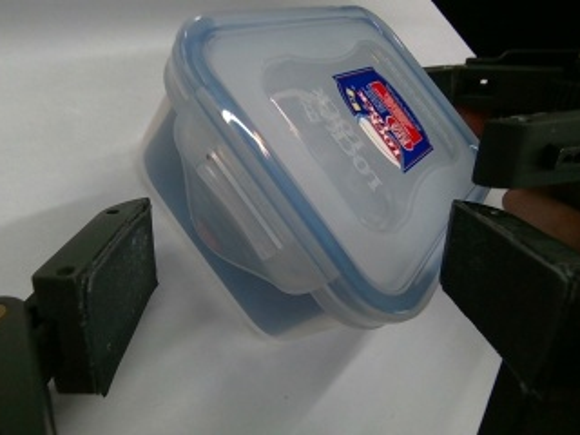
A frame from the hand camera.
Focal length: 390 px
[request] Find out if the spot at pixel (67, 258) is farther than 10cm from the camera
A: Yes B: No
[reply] B
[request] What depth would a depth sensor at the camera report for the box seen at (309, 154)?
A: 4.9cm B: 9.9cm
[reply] B
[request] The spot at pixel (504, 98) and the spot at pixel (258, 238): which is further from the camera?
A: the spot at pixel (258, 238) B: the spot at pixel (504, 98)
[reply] B
